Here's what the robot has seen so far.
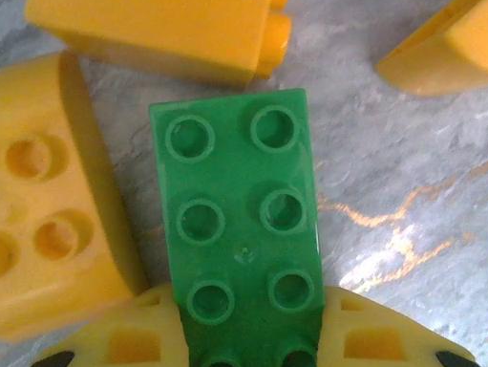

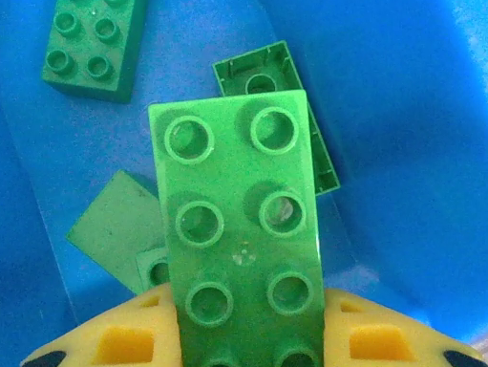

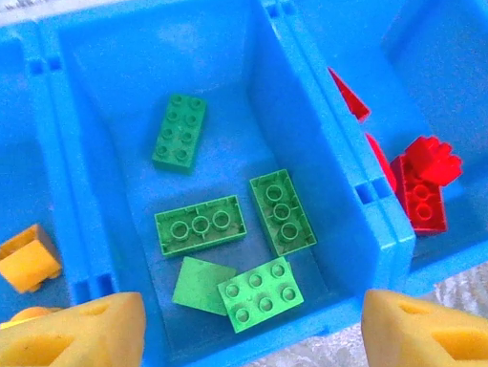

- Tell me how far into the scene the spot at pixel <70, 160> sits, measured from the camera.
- Approx. 7.9 inches.
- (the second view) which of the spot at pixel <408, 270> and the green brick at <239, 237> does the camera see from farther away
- The spot at pixel <408, 270>.
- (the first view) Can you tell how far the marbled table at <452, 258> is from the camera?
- Approx. 4.0 inches.
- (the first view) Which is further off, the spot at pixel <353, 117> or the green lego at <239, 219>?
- The spot at pixel <353, 117>.
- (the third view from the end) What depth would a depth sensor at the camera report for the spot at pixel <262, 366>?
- Approx. 3.0 inches.
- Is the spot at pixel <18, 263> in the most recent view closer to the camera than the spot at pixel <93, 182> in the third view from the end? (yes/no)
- No.
